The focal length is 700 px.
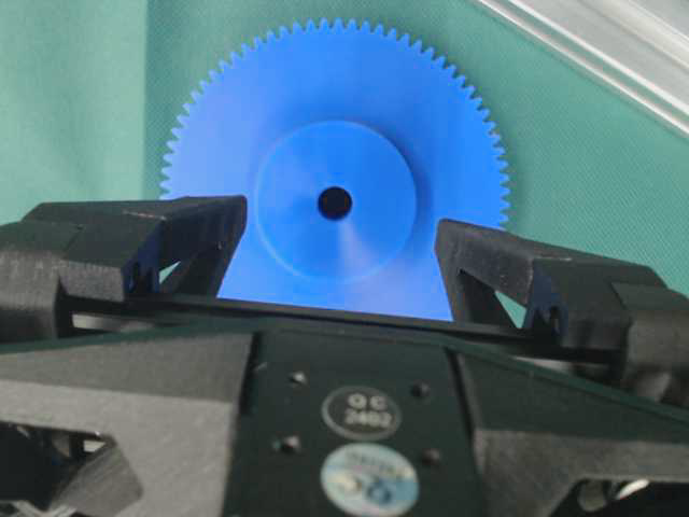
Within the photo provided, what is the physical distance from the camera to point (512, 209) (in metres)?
0.247

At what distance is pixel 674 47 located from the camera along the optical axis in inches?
8.77

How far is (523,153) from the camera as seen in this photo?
24.2 centimetres

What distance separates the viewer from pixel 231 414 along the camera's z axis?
0.279 feet

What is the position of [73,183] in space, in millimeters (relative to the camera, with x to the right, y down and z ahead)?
(-100, -32, 261)

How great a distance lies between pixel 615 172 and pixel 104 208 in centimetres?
17.9

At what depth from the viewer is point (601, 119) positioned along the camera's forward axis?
0.237 m

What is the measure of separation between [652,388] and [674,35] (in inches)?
5.94

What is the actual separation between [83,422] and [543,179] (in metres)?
0.193

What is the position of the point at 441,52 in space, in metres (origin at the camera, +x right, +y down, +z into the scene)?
(0.034, -0.073, 0.236)

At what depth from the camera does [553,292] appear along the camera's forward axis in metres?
0.124

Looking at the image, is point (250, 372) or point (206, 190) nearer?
point (250, 372)

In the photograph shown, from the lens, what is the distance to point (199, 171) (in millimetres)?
241

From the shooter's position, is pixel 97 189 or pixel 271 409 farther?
pixel 97 189

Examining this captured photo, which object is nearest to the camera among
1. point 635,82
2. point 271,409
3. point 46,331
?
point 271,409

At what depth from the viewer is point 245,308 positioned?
0.416 feet

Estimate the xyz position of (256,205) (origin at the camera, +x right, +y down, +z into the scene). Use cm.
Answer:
(-2.9, -2.2, 24.2)

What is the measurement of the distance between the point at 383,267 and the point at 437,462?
0.169 m

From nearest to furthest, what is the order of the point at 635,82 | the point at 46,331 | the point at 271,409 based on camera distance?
1. the point at 271,409
2. the point at 46,331
3. the point at 635,82

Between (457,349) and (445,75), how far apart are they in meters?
0.151

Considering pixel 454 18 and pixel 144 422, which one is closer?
pixel 144 422

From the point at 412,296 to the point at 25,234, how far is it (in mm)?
154

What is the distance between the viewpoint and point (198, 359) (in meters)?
0.093
